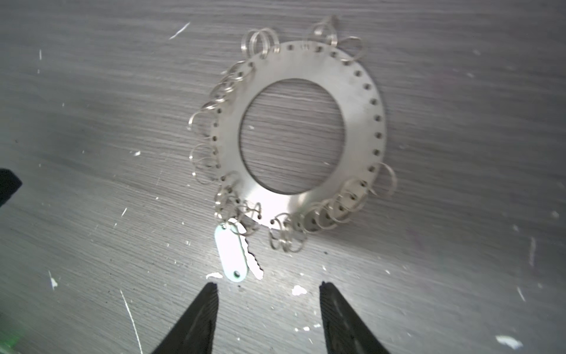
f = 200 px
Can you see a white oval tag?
yes
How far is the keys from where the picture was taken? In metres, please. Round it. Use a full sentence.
The distance from the camera to the keys is 0.17 m.
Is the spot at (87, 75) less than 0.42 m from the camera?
yes
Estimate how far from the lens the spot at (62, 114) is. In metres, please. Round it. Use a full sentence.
Relative to the camera, the spot at (62, 114) sits at a depth of 0.22 m.
